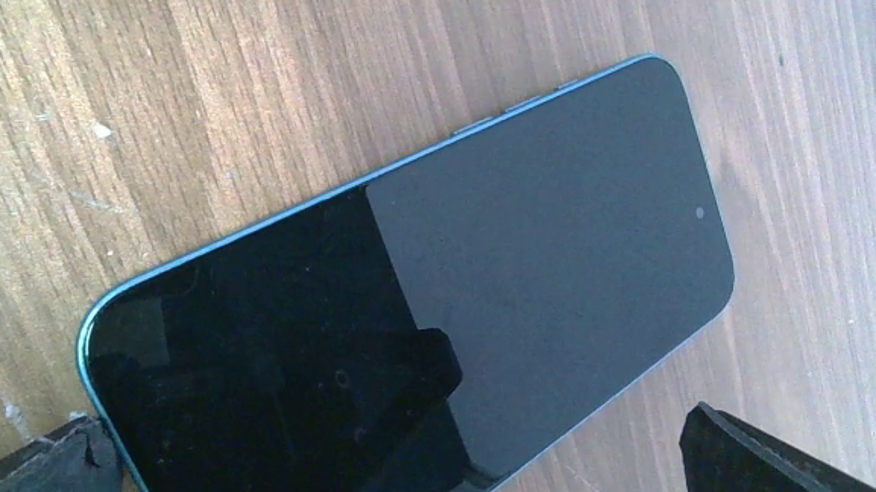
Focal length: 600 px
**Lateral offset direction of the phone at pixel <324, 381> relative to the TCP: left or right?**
Left.

